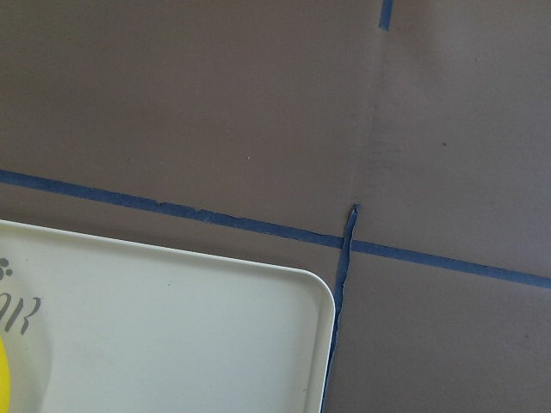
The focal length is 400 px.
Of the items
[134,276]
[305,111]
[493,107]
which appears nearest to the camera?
[134,276]

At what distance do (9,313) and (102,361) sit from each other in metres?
0.080

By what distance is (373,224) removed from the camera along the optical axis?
36.2 centimetres

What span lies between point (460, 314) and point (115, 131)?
345mm

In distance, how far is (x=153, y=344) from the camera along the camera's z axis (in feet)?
1.057

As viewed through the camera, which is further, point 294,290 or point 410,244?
point 410,244

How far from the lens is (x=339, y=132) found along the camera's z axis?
1.194 ft

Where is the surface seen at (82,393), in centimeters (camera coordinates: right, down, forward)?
(-15.1, 14.4, 31.0)

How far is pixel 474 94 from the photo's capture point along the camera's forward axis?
38.9cm

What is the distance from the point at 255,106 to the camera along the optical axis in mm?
353

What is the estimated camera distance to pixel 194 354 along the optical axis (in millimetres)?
327

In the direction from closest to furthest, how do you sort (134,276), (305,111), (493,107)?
(134,276) < (305,111) < (493,107)

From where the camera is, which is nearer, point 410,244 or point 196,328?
point 196,328

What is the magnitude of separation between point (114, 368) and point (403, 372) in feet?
0.803

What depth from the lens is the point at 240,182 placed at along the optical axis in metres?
0.346

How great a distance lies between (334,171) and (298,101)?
2.78 inches

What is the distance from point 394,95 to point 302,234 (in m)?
0.158

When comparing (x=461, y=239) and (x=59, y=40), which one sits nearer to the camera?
(x=59, y=40)

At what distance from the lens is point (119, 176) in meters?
0.330

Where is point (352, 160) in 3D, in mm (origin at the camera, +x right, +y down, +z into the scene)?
(70, -44, 364)

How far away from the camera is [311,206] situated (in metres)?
0.354

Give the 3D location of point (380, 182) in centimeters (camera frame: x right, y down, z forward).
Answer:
(9.5, -2.4, 36.6)

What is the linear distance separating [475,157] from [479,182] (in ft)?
0.083
